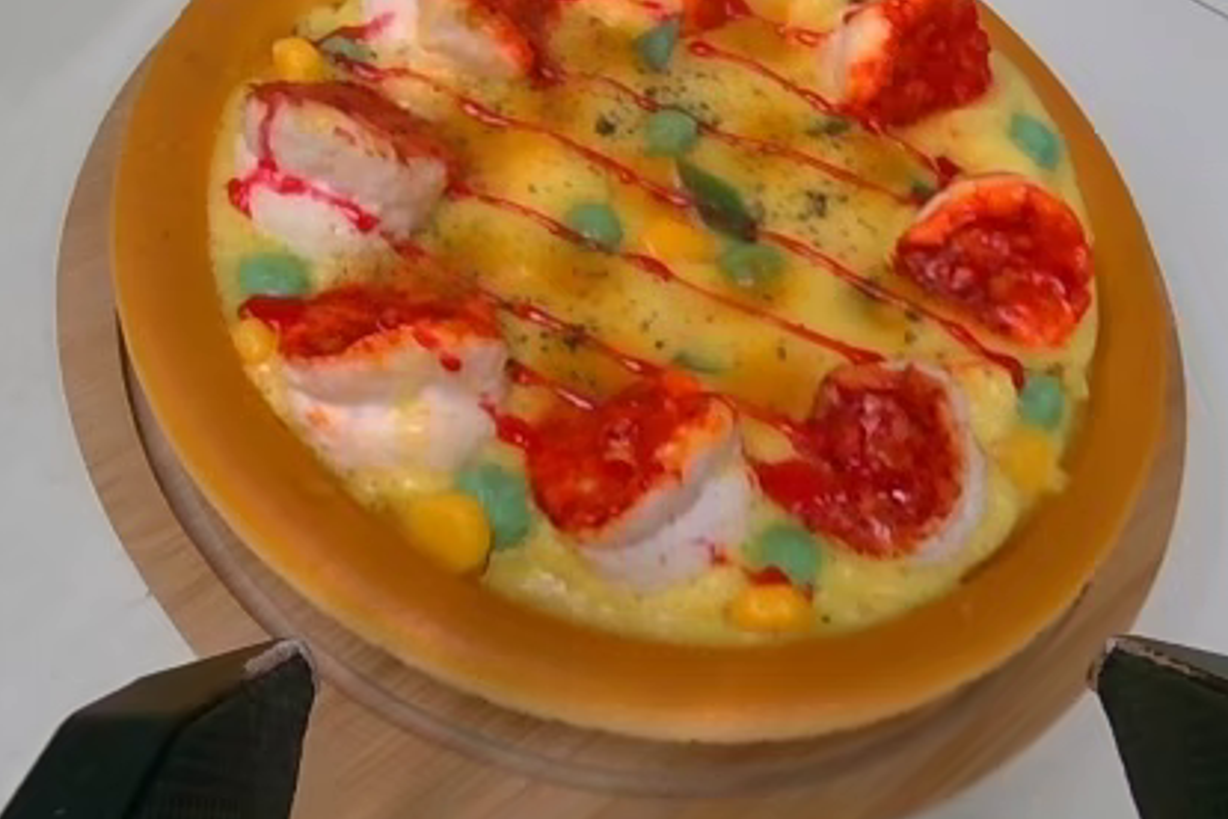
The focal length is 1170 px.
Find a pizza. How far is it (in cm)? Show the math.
Pixel: (657, 250)
Edge pixels: (232, 322), (1082, 208)
Size in pixels = sqrt((1082 - 232)^2 + (322 - 208)^2) = 858 px
True size ≈ 13.1 cm
Distance from the camera = focal length * true size / size in pixels = 1170 * 13.1 / 858 = 17.9 cm
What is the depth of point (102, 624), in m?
0.160
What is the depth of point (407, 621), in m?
0.143
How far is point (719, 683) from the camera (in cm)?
14.9
